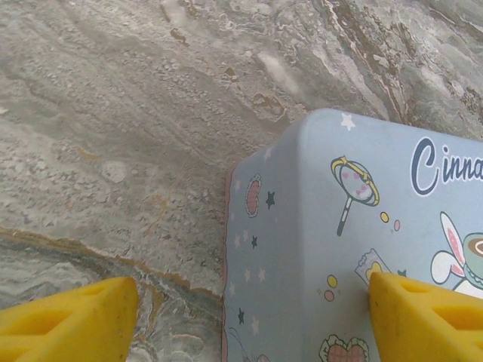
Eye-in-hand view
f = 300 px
- The tin at (x=302, y=226) right of the gripper?
[a] No
[b] Yes
- [b] Yes
- Quick one: depth of the tin at (x=302, y=226)?
[a] 0.4 in
[b] 1.6 in
[c] 0.8 in
[d] 3.5 in
- [d] 3.5 in
- End effector frame, image vertical: up or down toward the tin at (x=302, y=226)?
[a] up
[b] down
- [a] up
